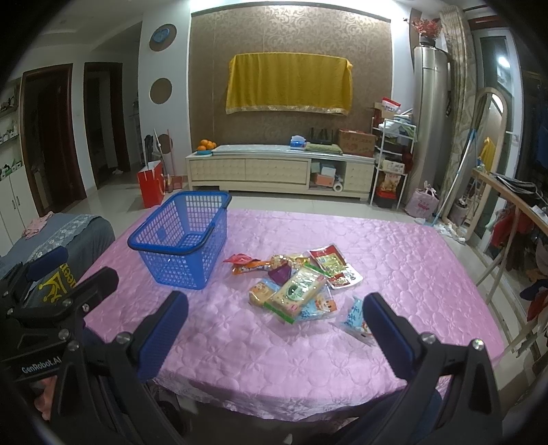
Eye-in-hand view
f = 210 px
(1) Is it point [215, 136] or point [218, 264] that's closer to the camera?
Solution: point [218, 264]
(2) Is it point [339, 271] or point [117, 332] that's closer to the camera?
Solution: point [117, 332]
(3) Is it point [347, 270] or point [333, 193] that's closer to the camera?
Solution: point [347, 270]
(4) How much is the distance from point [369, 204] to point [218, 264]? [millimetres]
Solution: 1707
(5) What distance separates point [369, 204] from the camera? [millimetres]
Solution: 1820
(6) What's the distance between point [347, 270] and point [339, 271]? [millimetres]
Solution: 21
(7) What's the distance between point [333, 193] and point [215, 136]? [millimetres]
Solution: 1334
